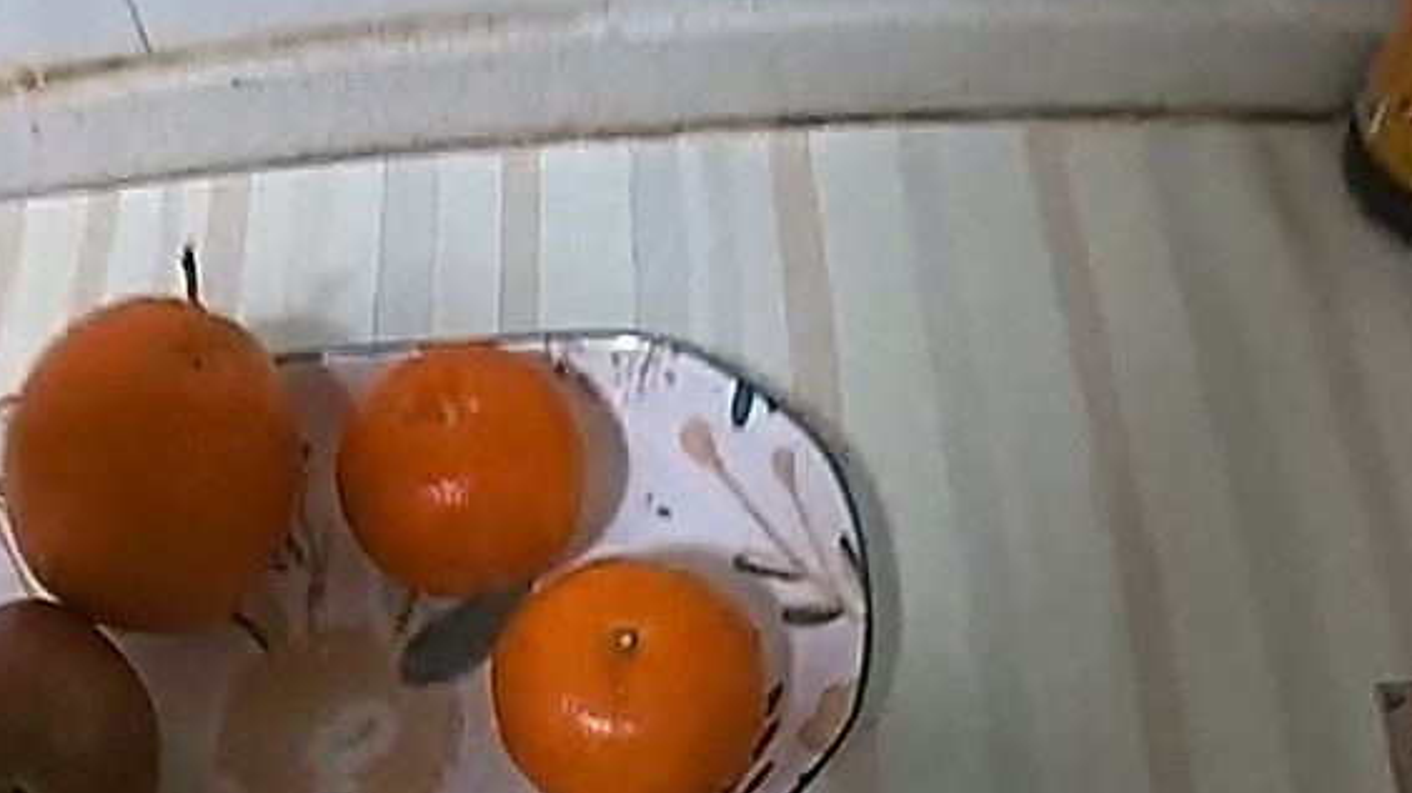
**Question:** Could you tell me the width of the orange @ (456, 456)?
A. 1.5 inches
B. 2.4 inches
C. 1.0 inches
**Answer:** B

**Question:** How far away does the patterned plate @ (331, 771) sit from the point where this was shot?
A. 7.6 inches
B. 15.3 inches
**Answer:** B

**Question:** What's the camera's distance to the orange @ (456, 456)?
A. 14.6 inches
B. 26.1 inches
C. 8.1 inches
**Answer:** A

